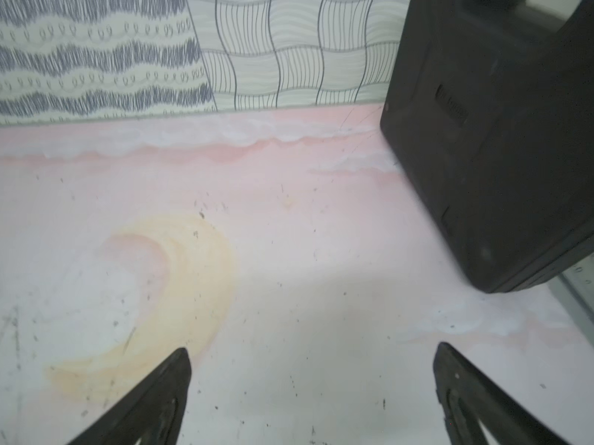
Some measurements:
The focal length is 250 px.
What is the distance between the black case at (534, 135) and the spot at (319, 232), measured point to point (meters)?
0.168 metres

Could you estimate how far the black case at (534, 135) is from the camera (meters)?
0.131 metres

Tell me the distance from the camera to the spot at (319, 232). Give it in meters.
0.246 metres

